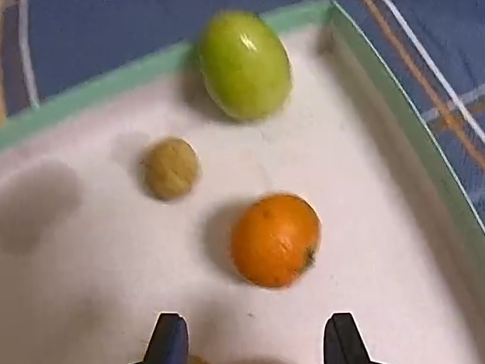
how far between the small tan fruit at <172, 169> and the green fruit at <245, 65>
Use cm. Tell me briefly.
The small tan fruit at <172, 169> and the green fruit at <245, 65> are 5.2 cm apart.
Would you mind estimating how wide the small tan fruit at <172, 169> is in cm? Tell me briefly.
The real-world width of the small tan fruit at <172, 169> is close to 2.6 cm.
How wide is the green fruit at <245, 65> where the fingers would close on it in cm? Tell me briefly.
The physical width of the green fruit at <245, 65> comes out to 3.8 cm.
